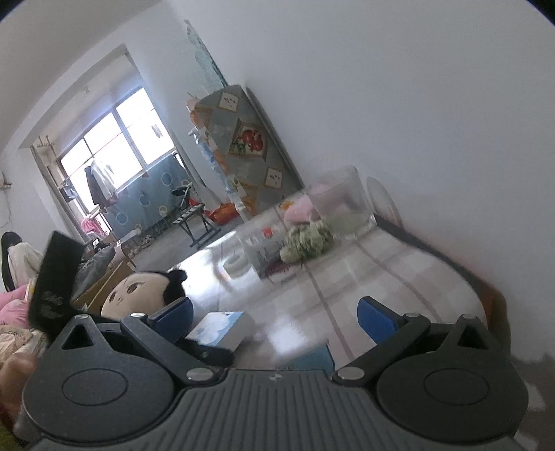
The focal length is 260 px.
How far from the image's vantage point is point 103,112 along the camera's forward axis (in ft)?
9.609

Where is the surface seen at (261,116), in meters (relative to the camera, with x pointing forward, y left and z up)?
(0.786, 0.047, 0.399)

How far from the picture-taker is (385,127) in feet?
0.746

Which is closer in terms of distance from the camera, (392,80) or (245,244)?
(392,80)

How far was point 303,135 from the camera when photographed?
52.2cm

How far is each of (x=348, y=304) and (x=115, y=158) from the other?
167.54 inches

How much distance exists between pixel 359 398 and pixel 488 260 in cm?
19.5

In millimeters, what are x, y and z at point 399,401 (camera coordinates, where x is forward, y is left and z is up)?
(46, -28, -37)

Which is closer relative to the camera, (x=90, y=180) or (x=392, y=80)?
(x=392, y=80)

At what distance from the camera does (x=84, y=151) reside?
3137 mm

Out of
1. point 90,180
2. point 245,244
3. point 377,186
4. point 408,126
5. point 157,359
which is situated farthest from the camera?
point 90,180

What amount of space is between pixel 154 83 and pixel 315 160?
2464 millimetres

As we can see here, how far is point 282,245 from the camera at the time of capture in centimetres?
37.2

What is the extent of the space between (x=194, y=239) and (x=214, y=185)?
0.624 metres

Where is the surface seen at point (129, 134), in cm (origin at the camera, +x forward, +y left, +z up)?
(326.6, 222.0, 157.6)

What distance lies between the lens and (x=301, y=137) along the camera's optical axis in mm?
544

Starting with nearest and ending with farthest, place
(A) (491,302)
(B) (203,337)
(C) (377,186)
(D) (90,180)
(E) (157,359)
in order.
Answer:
(E) (157,359) < (A) (491,302) < (B) (203,337) < (C) (377,186) < (D) (90,180)

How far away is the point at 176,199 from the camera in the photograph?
3.677 meters

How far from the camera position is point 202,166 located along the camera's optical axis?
8.233ft

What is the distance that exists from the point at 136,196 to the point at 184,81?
2.182 metres

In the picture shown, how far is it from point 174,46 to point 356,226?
107.24 inches

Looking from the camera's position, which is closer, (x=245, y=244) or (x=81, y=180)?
(x=245, y=244)

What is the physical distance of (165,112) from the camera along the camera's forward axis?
2241mm
